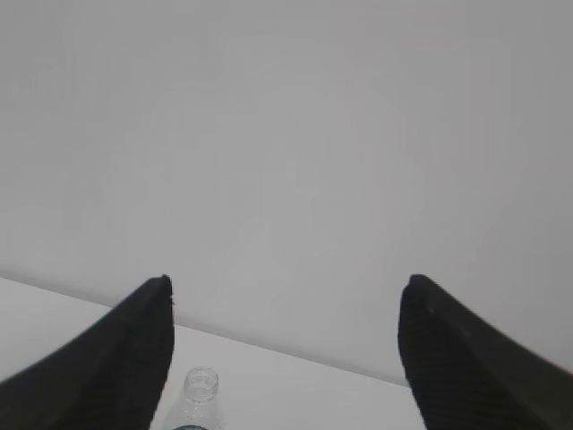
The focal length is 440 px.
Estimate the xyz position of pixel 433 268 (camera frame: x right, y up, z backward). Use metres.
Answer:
(0.195, -0.093, -0.593)

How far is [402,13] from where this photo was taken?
1.547 feet

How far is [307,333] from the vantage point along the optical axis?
67.7 cm

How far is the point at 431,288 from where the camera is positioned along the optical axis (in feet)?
0.363

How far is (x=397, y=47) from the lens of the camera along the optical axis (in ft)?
1.595

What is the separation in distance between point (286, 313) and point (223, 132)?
0.291m

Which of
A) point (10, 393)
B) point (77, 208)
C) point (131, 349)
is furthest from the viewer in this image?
point (77, 208)

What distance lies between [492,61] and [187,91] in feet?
1.153

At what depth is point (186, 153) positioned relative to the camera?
580mm

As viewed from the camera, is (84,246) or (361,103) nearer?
(361,103)

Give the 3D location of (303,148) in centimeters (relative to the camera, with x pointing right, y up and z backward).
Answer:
(1.9, 6.4, -55.2)

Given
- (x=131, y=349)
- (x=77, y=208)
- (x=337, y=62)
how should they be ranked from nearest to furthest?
(x=131, y=349) → (x=337, y=62) → (x=77, y=208)

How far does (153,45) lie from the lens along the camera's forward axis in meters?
0.525

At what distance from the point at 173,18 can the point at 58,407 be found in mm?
510

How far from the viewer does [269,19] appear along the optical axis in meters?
0.493

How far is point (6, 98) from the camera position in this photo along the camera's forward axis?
586 millimetres

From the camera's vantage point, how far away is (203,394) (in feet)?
1.234

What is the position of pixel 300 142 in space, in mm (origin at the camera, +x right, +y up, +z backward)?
(15, 70, -550)

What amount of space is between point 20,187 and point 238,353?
402 mm

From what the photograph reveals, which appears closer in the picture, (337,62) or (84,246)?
(337,62)

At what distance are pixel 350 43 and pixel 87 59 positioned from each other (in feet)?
1.053

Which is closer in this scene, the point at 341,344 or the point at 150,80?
the point at 150,80

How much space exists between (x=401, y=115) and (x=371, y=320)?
1.004ft
